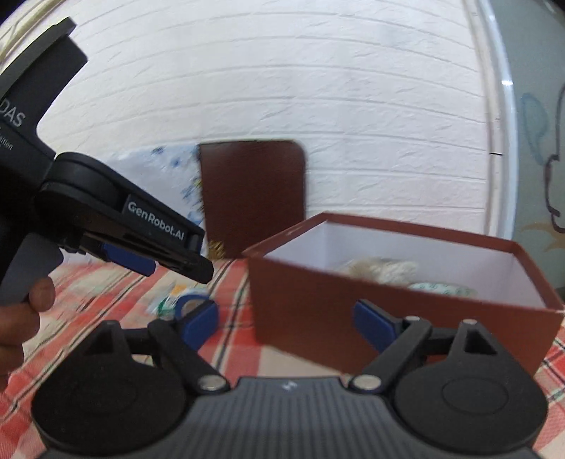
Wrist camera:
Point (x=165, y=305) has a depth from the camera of 294mm.
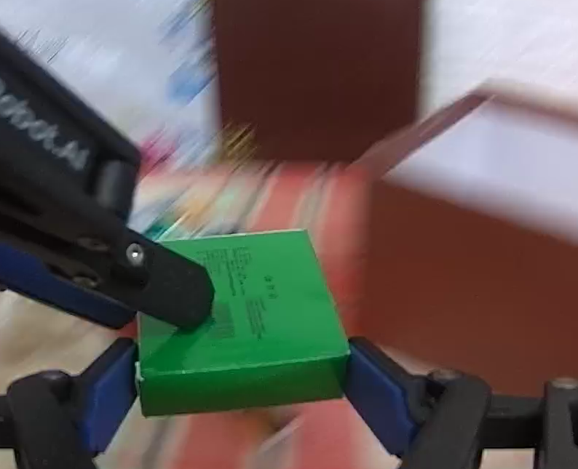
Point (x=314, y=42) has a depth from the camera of 451mm.
